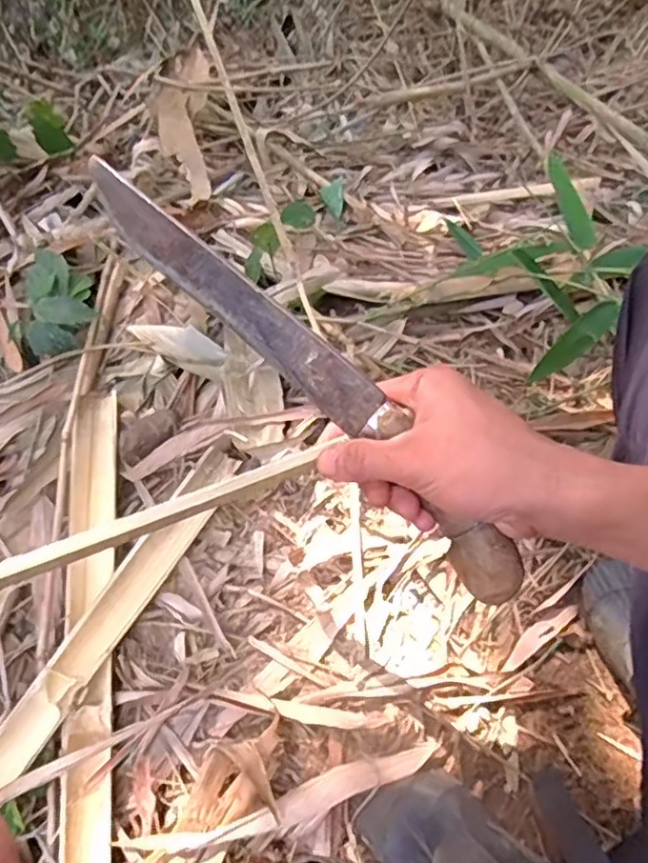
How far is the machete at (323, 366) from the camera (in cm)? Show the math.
Opposite edges: (94, 157), (519, 589)
Physical size ≈ 35.8 cm
Apparent size = √((519 - 94)² + (589 - 157)²) = 606 px
Focal length ≈ 650 px
Depth = focal length · physical size / apparent size = 650 · 35.8 / 606 = 38.4 cm
